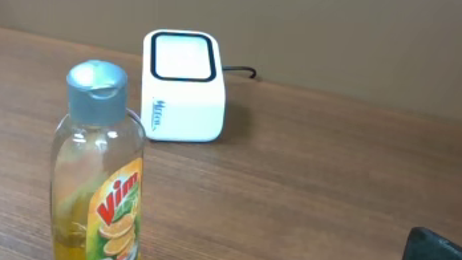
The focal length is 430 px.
Question: A person faces the camera. To push the white barcode scanner toward the bottle at (100, 137), which way should they slide it, their right or left?
Answer: right

Question: From the camera's view, which of left or right makes the statement 'the bottle at (100, 137) lies to the ___ of the white barcode scanner' true?
Answer: left

Question: Would the white barcode scanner need a longer hook than the bottle at (100, 137) to pull it in to the camera?
Answer: yes

